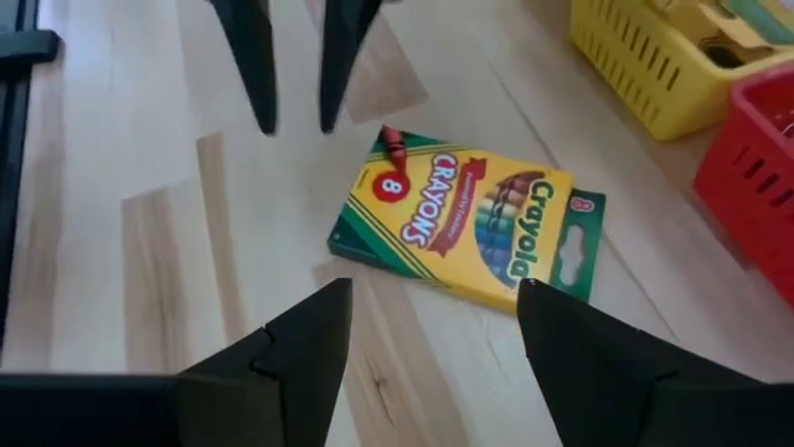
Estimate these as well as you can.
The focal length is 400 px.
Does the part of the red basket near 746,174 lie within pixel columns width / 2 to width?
Yes
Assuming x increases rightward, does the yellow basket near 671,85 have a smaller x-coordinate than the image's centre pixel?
No
